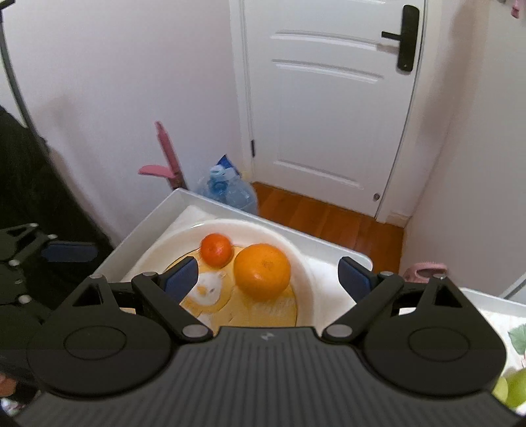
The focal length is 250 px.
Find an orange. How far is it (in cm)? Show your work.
Pixel: (262, 269)
Endpoints: (239, 252), (284, 290)
Span in the image = √((284 − 239)² + (290 − 252)²) = 59 px
Real span ≈ 5.8 cm
Distance from the camera = focal length × real span / span in the image = 250 × 5.8 / 59 = 24.6 cm
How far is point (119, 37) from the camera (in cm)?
49.9
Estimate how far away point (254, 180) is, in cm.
154.5
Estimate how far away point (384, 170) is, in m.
1.080
